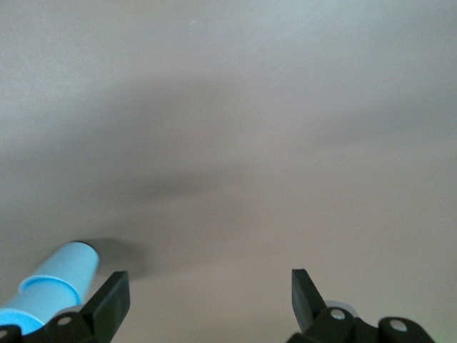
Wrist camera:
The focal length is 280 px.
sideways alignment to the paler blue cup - 19.4 centimeters to the left
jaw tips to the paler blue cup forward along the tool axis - 15.6 centimeters
